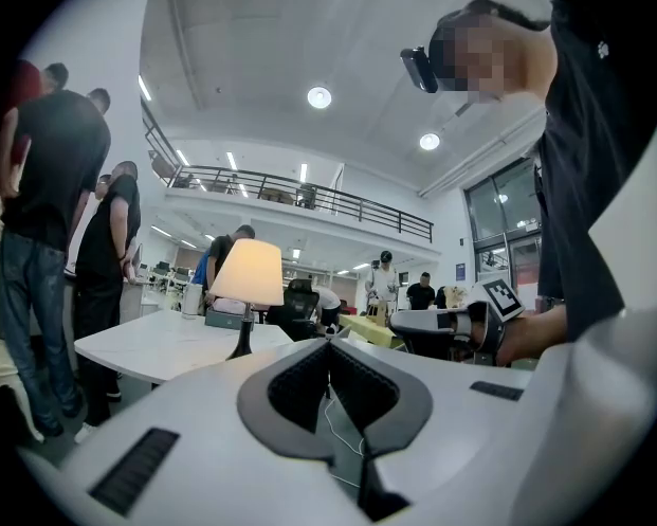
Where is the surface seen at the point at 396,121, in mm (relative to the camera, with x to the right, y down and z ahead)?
(1761, -3673, 3143)

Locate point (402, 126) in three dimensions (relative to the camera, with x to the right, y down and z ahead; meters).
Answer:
(1.961, -3.602, 3.228)

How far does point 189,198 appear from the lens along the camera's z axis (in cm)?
293.0

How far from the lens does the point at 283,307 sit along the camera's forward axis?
6.381 ft

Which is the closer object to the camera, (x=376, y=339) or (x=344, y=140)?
(x=376, y=339)

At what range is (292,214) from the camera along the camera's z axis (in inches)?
135.87

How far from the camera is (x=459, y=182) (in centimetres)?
360.8

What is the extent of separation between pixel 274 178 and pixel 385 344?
421.2 centimetres

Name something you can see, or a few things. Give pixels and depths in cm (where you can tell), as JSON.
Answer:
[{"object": "yellow table", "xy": [375, 328], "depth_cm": 142.8}, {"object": "lamp", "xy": [249, 272], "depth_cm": 37.9}, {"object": "white table", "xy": [167, 347]}]

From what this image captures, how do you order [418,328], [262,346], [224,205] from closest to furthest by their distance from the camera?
[418,328], [262,346], [224,205]

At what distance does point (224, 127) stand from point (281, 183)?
252.2 cm

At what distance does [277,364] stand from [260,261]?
0.37 metres

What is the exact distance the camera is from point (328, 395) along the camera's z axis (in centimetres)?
127.2

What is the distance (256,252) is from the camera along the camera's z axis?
16.01 inches

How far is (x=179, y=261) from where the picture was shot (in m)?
4.53

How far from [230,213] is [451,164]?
6067 mm

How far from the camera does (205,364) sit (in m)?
0.33

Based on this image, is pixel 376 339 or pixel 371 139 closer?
pixel 376 339
